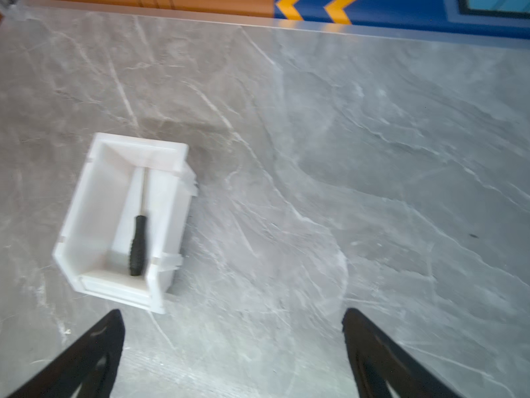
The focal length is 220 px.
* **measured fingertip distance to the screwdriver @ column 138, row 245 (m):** 0.25
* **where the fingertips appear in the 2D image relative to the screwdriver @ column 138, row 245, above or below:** below
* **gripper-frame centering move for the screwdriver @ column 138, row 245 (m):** left: 0.13; down: 0.10
